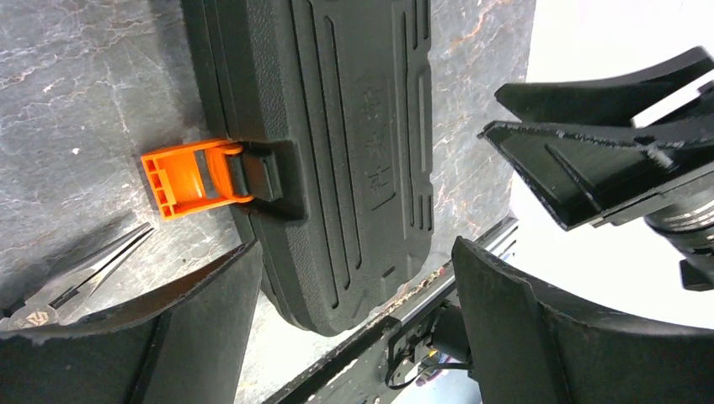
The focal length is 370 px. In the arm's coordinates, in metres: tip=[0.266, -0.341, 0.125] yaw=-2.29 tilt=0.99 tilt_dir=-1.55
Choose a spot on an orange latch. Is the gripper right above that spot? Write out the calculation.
Orange latch: at (169, 163)
Where the gripper would land: (257, 213)
Gap right in the image ~ -0.030 m
Gap up in the image ~ 0.028 m
Image right, in the arm's axes = (cos(yaw), sin(yaw)) = (cos(-2.29), sin(-2.29)) = (-0.659, -0.752)
Image up, in the arm's axes = (-sin(yaw), cos(yaw)) = (0.752, -0.659)
Move = gap right * image right + gap up * image up = -0.030 * (-0.659, -0.752) + 0.028 * (0.752, -0.659) = (0.041, 0.004) m
New position = tip + move = (0.266, -0.341) + (0.041, 0.004) = (0.307, -0.337) m
Distance to move = sqrt(0.041**2 + 0.004**2) = 0.041 m
Lined up (within 0.02 m)? 0.041 >= 0.02, so no
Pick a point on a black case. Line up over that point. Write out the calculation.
Black case: at (313, 73)
Where the gripper would land: (257, 213)
Gap right in the image ~ 0.020 m
Gap up in the image ~ 0.072 m
Image right, in the arm's axes = (cos(yaw), sin(yaw)) = (cos(-2.29), sin(-2.29)) = (-0.659, -0.752)
Image up, in the arm's axes = (-sin(yaw), cos(yaw)) = (0.752, -0.659)
Move = gap right * image right + gap up * image up = 0.020 * (-0.659, -0.752) + 0.072 * (0.752, -0.659) = (0.041, -0.062) m
New position = tip + move = (0.266, -0.341) + (0.041, -0.062) = (0.307, -0.403) m
Distance to move = sqrt(0.041**2 + (-0.062)**2) = 0.074 m
Lined up to begin with (within 0.02 m)? 0.074 >= 0.02, so no
